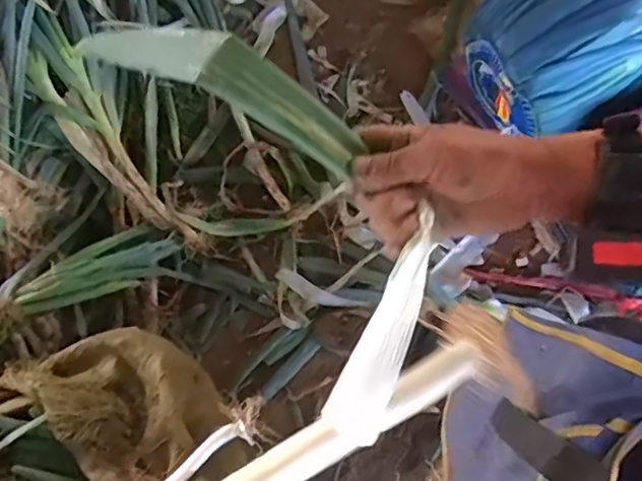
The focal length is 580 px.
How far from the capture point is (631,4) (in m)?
0.939

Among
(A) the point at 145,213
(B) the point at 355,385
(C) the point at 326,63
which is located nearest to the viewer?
(B) the point at 355,385

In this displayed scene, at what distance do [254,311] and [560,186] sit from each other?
0.929m

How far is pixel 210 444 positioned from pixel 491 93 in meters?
0.787

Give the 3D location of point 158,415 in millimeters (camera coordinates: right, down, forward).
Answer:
(-261, 282, 936)

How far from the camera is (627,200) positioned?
1.178 ft

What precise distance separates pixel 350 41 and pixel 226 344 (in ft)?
2.597

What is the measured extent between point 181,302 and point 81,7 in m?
0.662

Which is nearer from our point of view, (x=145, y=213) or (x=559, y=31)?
(x=559, y=31)

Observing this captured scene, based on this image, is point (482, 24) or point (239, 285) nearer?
point (482, 24)

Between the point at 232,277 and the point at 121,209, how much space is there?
261mm

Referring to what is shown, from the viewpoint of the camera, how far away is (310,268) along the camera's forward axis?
1.199 m

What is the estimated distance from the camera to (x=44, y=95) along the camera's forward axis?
1156 mm

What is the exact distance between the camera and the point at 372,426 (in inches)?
15.58

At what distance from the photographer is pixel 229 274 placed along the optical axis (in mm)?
1207

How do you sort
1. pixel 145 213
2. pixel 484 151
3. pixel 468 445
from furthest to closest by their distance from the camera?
pixel 145 213
pixel 468 445
pixel 484 151

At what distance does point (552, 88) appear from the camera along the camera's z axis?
952 mm

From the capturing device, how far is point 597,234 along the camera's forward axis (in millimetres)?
358

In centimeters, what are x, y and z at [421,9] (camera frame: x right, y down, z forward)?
(24.3, -56.1, 141.4)

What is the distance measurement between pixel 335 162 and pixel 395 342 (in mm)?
129

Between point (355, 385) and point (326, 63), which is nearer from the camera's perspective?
point (355, 385)

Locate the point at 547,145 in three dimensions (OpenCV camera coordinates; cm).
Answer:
(14.1, -5.9, 36.2)

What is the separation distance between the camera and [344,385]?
1.310ft
